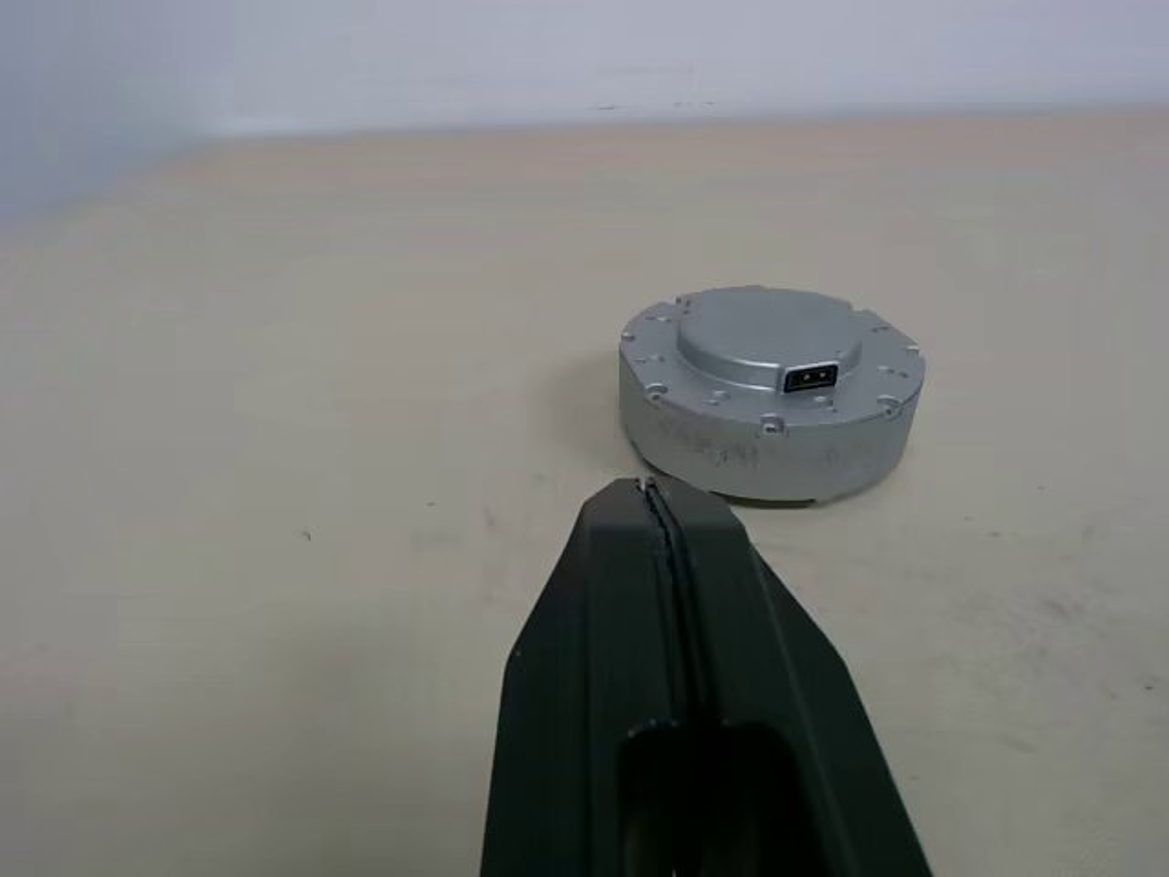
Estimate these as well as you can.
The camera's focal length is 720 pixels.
1. If a spotlight crossed the photo starting at the right edge, would it light the housing before or after lighting the centre?
before
2. If one arm comes in from the left edge of the photo and another from the right, which arm is farther from the housing, right or left?
left
